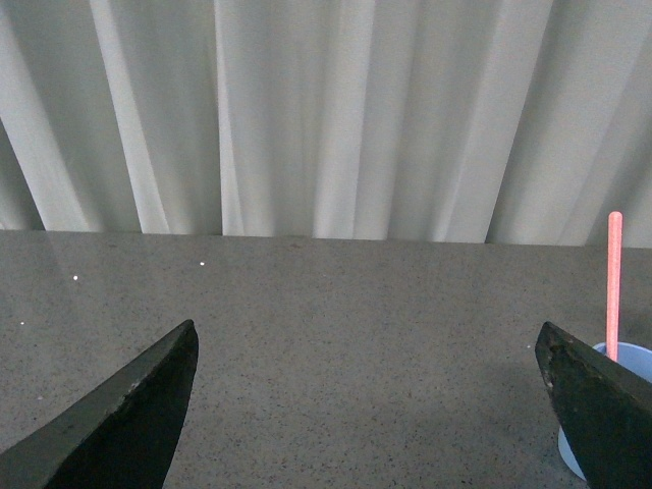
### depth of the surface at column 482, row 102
21.2 in.

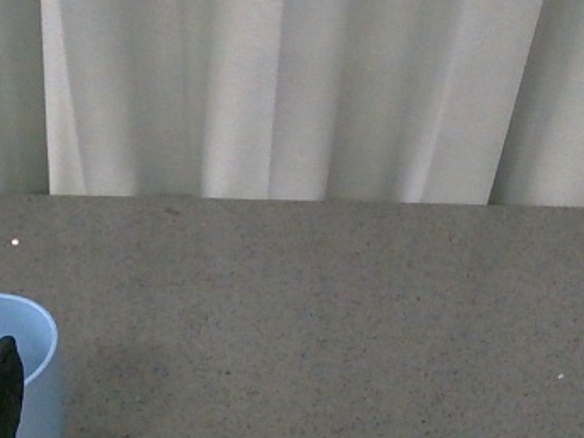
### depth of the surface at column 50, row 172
25.2 in.

